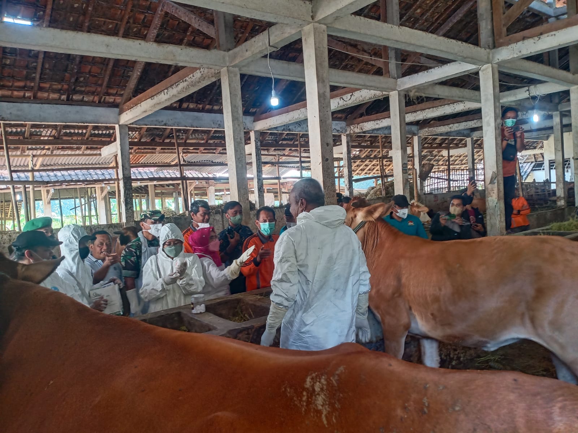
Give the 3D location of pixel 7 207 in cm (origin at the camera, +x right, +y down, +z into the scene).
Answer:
(-1275, -40, 1855)

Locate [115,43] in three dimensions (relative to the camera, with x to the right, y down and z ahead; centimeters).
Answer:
(-246, -245, 580)

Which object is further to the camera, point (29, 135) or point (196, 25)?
point (29, 135)

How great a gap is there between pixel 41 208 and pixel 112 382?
20.5 meters

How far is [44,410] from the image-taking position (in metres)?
1.48

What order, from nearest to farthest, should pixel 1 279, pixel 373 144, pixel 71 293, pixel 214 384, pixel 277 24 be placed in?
pixel 214 384 < pixel 1 279 < pixel 71 293 < pixel 277 24 < pixel 373 144

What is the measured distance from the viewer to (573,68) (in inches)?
425

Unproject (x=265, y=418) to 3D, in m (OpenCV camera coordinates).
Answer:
(-0.07, 0.57, 1.15)

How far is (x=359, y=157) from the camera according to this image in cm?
1973

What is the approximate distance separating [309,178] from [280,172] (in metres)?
21.1

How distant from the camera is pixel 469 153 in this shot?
60.5 feet

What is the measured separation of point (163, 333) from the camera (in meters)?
1.65

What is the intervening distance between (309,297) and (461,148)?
23.1m

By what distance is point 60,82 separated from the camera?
8797mm

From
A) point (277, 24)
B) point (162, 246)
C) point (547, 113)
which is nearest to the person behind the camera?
point (162, 246)

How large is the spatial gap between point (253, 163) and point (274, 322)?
10.8 meters

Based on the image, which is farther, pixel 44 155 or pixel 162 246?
pixel 44 155

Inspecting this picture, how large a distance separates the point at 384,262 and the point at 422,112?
10.2 m

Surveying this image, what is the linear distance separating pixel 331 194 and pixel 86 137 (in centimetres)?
904

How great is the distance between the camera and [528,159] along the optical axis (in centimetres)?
2944

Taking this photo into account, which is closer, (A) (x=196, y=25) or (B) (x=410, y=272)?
(B) (x=410, y=272)

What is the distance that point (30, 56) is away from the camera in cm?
801

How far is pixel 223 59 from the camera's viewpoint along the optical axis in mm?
6789
